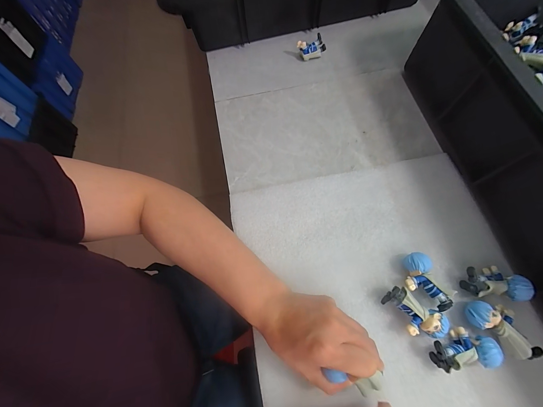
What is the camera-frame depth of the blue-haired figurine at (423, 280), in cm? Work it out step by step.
Opposite edges: (405, 255), (447, 310)
Physical size parallel to the image plane: about 7.7 cm
Apparent size = sqrt((447 - 405)^2 + (310 - 255)^2) = 69 px
Focal length: about 240 px
Depth = focal length * physical size / apparent size = 240 * 7.7 / 69 = 26.8 cm
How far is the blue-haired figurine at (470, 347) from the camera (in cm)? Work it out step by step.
Opposite edges: (429, 355), (500, 347)
Physical size parallel to the image plane: about 7.5 cm
Apparent size = sqrt((500 - 429)^2 + (355 - 347)^2) = 71 px
Depth = focal length * physical size / apparent size = 240 * 7.5 / 71 = 25.4 cm
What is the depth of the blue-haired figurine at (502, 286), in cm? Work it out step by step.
Opposite edges: (459, 281), (535, 290)
Physical size parallel to the image plane: about 8.6 cm
Apparent size = sqrt((535 - 459)^2 + (290 - 281)^2) = 77 px
Depth = focal length * physical size / apparent size = 240 * 8.6 / 77 = 26.8 cm
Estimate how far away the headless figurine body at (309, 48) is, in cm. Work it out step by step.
Opposite edges: (300, 55), (325, 45)
Physical size parallel to the image plane: about 4.6 cm
Apparent size = sqrt((325 - 300)^2 + (55 - 45)^2) = 27 px
Depth = focal length * physical size / apparent size = 240 * 4.6 / 27 = 40.9 cm
